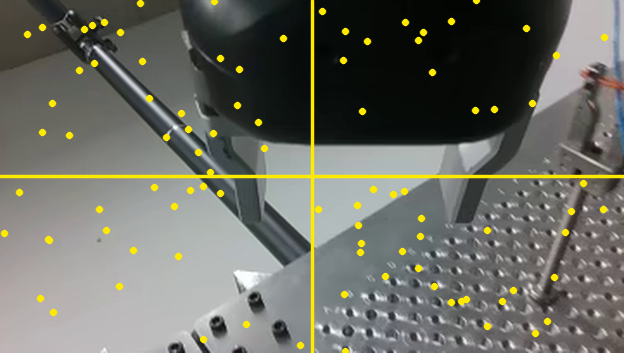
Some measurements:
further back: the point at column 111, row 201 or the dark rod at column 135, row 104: The point at column 111, row 201
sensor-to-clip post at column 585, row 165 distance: 0.27 metres
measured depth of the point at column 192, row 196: 1.62 metres
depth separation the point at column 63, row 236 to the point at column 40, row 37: 0.57 metres
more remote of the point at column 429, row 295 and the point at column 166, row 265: The point at column 166, row 265
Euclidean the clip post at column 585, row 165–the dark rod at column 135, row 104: 0.51 metres
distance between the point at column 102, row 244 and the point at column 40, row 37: 1.08 metres
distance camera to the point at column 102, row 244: 1.51 metres
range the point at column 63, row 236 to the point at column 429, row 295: 1.44 metres
